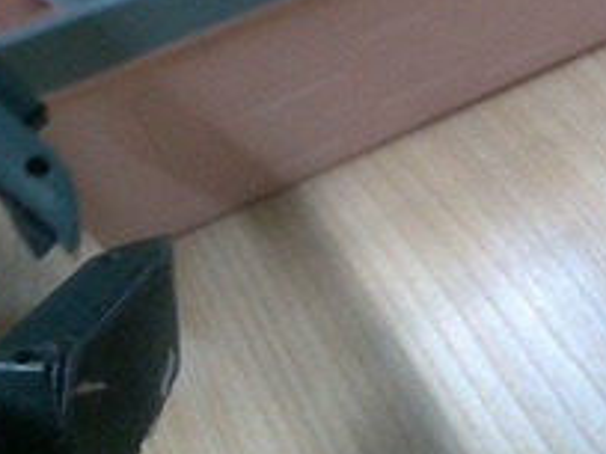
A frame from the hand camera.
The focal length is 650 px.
**Of the two, the spot at (25, 173) and the spot at (248, 244), which is closest to the camera?
A: the spot at (248, 244) B: the spot at (25, 173)**
B

**If I'm looking through this camera, how far away is the spot at (453, 218)?
A: 16.3 inches B: 7.8 inches**
B

**Is the spot at (429, 185) less than 6 inches from the camera?
A: No B: Yes**
A

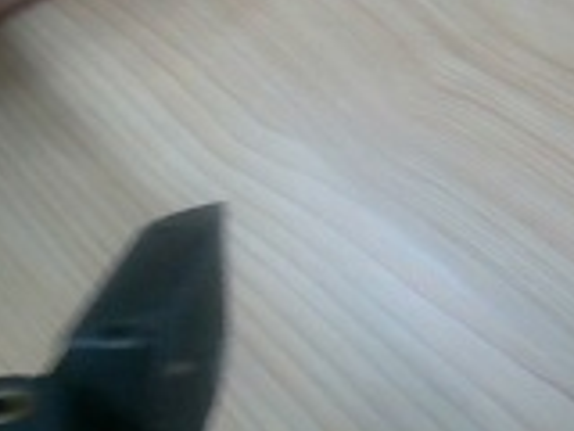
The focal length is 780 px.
**Of the two, the spot at (346, 310) and the spot at (5, 8), which is closest to the camera?
A: the spot at (5, 8) B: the spot at (346, 310)**
B

**If I'm looking through this camera, how far away is the spot at (55, 37)?
A: 53.9 inches B: 19.4 inches C: 32.3 inches D: 11.6 inches**
D

**Is the spot at (245, 174) less than 15 inches from the camera?
A: Yes B: No**
A

